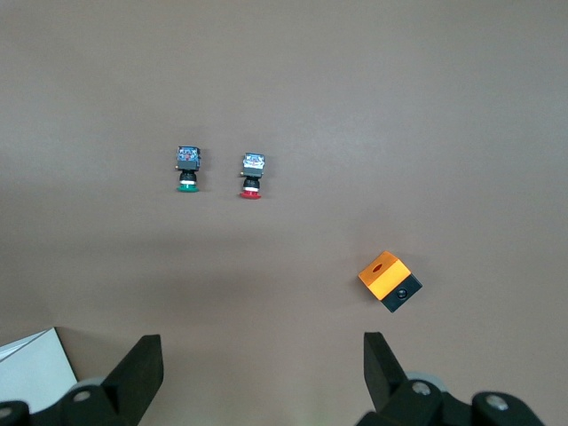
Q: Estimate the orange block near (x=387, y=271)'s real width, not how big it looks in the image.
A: The orange block near (x=387, y=271): about 7.1 cm.
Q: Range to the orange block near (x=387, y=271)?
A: The orange block near (x=387, y=271) sits about 58.6 cm away.
